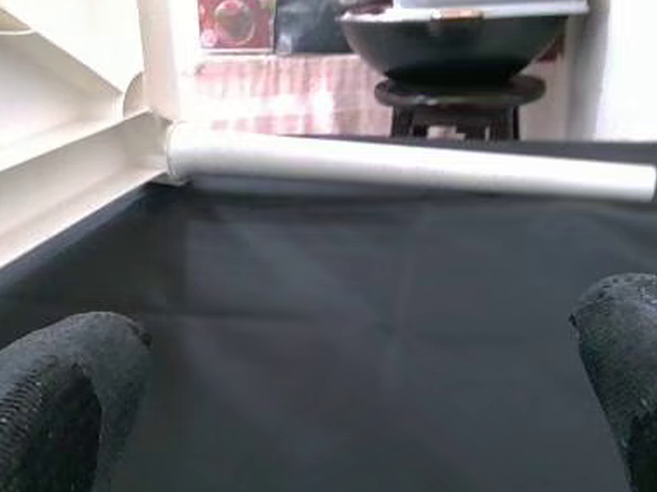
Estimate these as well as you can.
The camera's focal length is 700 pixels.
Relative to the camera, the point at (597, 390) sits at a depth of 9.7 centimetres.
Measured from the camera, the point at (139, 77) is 57.2 centimetres away.
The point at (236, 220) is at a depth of 56.3 centimetres.
